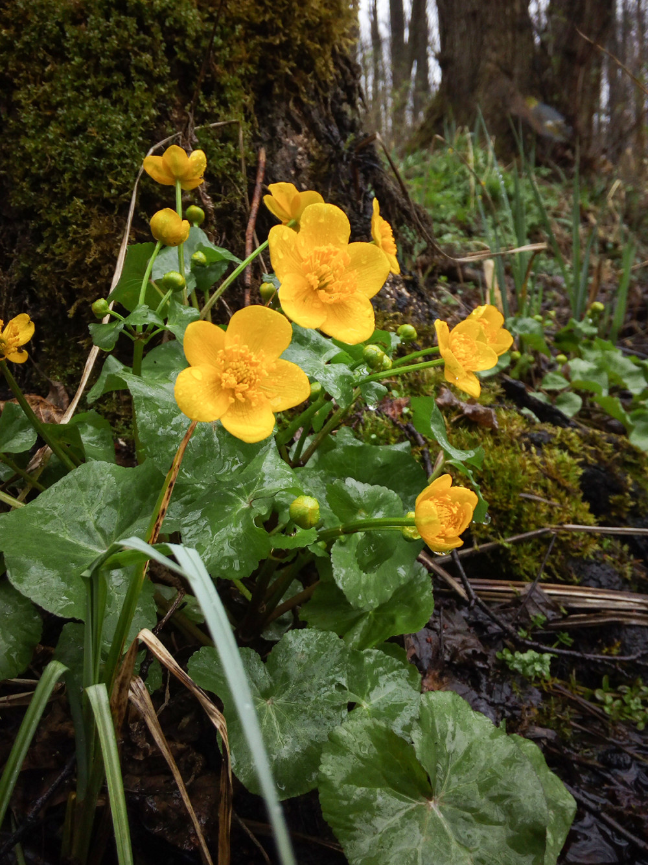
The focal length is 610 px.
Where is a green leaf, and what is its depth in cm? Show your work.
Position in the image: (284, 705)
Edges: (280, 797), (295, 631)
Size in the image = √((295 - 280)² + (797 - 631)²) = 167 px
True size ≈ 4.5 cm
Depth = focal length · true size / size in the image = 610 · 4.5 / 167 = 16.4 cm
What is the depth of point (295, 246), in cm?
17.3
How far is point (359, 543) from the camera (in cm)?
18.1
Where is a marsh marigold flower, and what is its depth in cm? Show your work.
Position in the image: (326, 273)
Edges: (302, 214), (361, 341)
Size in the image = √((361 - 302)² + (341 - 214)²) = 140 px
True size ≈ 3.9 cm
Depth = focal length · true size / size in the image = 610 · 3.9 / 140 = 17.0 cm
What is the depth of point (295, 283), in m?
0.17
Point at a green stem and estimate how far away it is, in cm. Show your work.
Position in the image: (181, 244)
Edges: (177, 180), (185, 305)
Size in the image = √((185 - 177)² + (305 - 180)²) = 125 px
True size ≈ 4.0 cm
Depth = focal length · true size / size in the image = 610 · 4.0 / 125 = 19.5 cm
